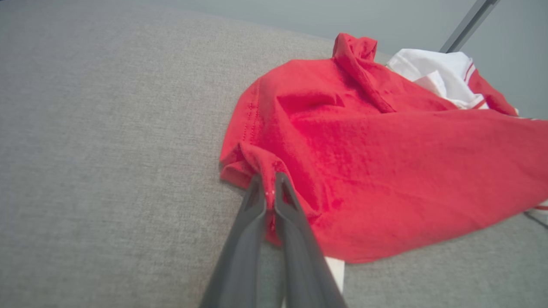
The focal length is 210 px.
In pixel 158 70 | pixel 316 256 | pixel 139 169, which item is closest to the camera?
pixel 316 256

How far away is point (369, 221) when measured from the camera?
0.108m

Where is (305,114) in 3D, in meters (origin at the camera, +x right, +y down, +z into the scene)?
(0.020, -0.025, 0.140)

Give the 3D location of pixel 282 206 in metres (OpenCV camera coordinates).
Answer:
(0.003, 0.019, 0.079)

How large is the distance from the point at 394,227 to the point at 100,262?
13.5cm

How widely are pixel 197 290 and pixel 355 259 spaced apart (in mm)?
73

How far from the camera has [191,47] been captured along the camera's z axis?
0.673 feet

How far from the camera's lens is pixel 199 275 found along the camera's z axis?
0.094 metres

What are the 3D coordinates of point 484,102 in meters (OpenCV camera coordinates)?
(0.185, -0.045, 0.181)

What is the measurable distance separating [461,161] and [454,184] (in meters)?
0.016

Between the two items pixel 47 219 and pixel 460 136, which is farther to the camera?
pixel 460 136

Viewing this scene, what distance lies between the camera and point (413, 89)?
0.186 meters

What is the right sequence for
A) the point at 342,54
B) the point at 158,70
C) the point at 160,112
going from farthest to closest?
the point at 342,54 > the point at 158,70 > the point at 160,112

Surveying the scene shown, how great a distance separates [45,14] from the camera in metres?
0.206

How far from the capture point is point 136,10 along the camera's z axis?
9.69 inches

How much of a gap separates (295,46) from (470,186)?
0.731 feet

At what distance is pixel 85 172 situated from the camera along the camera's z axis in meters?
0.108

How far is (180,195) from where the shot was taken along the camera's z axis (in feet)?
0.366

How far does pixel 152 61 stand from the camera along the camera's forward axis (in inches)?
6.92

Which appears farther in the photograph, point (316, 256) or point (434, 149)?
point (434, 149)

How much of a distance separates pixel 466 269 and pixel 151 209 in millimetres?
179

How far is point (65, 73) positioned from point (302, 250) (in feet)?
0.666
